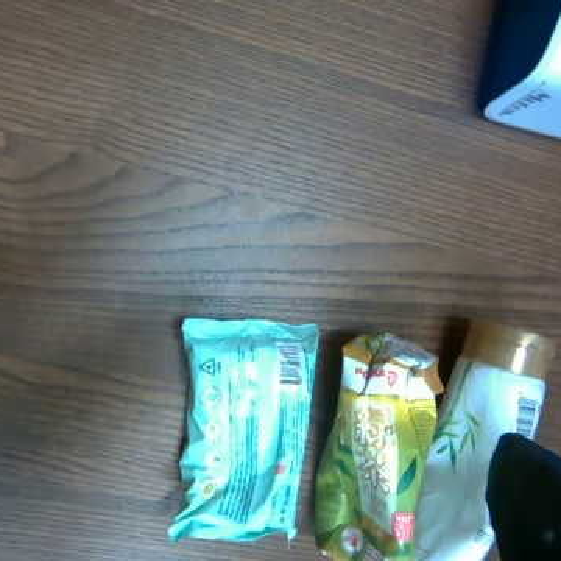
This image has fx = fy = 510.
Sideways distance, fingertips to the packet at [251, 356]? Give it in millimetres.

19 mm right

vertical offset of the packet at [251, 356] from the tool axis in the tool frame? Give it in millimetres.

93 mm down

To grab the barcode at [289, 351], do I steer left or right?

right

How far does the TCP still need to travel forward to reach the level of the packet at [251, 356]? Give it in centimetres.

17.0 cm

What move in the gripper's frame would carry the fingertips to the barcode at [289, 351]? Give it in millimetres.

42 mm right, 94 mm down, 177 mm forward

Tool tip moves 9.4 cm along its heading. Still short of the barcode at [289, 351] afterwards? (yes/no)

yes

